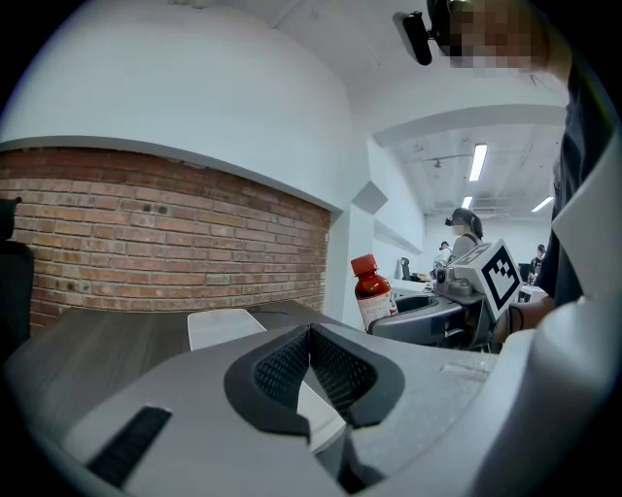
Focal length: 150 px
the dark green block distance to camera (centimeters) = not in the image
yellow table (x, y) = not in view
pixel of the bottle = (371, 290)
